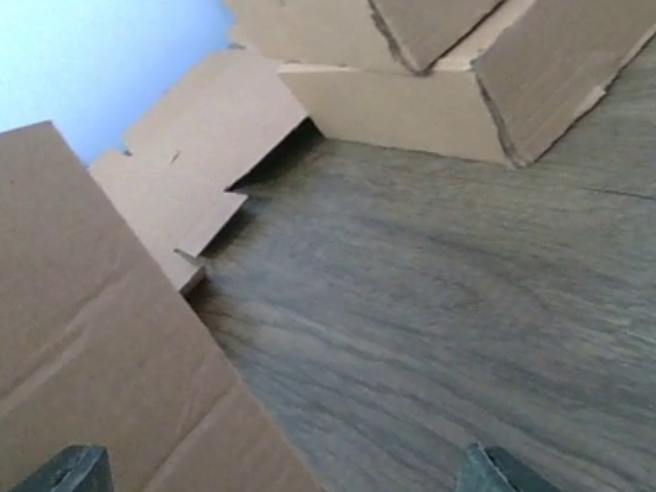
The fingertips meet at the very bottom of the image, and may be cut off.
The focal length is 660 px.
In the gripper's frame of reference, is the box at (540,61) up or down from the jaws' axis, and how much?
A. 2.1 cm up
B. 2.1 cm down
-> A. 2.1 cm up
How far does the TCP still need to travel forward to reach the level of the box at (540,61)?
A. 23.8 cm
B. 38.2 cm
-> A. 23.8 cm
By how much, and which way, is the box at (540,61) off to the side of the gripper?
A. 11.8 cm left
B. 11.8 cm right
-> B. 11.8 cm right
